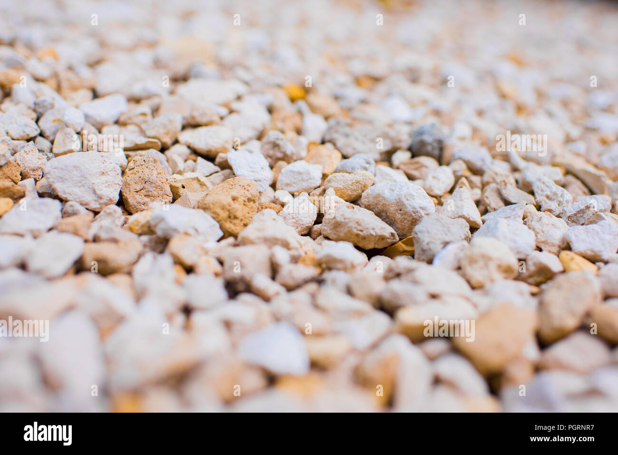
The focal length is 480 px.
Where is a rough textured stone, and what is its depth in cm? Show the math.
Position in the image: (85, 179)
Opposite edges: (45, 169), (120, 187)
Apparent span = sqrt((120 - 45)**2 + (187 - 169)**2) = 77 px
Actual span ~ 3.1 cm
Distance from the camera = focal length * actual span / apparent span = 480 * 3.1 / 77 = 19.3 cm
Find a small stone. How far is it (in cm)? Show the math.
Position in the image: (498, 338)
Opposite edges: (470, 361), (531, 311)
Apparent span = sqrt((531 - 470)**2 + (361 - 311)**2) = 79 px
Actual span ~ 2.5 cm
Distance from the camera = focal length * actual span / apparent span = 480 * 2.5 / 79 = 15.2 cm
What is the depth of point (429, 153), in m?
0.245
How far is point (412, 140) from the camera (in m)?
0.251
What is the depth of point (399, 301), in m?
0.164
